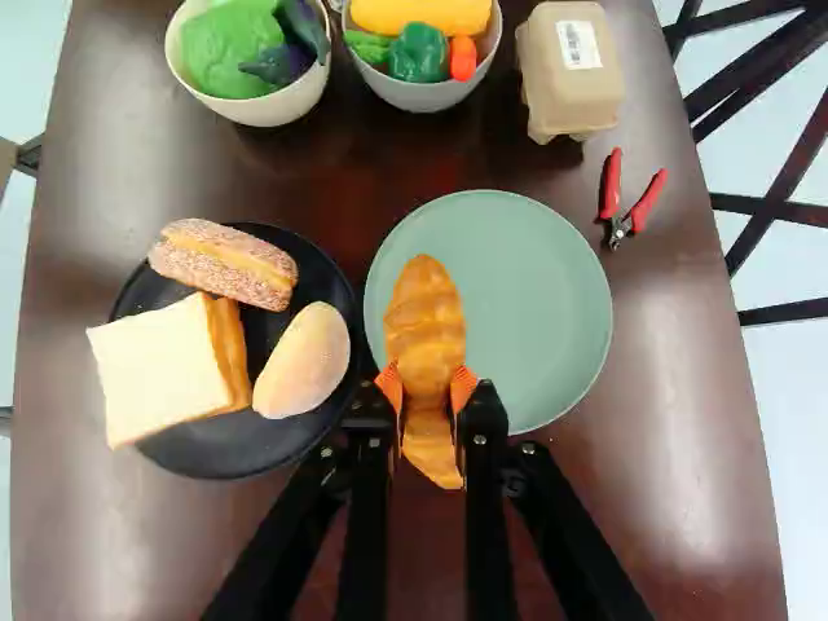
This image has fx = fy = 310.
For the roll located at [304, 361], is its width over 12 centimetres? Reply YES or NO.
NO
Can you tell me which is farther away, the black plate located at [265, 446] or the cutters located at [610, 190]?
Looks like the cutters.
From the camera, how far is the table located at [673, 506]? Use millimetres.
About 315 millimetres from the camera.
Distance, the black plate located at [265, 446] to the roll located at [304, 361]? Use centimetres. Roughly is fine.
About 11 centimetres, straight-line.
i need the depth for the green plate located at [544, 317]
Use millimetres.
Approximately 333 millimetres.
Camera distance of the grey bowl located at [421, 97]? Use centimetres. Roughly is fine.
32 centimetres or so.
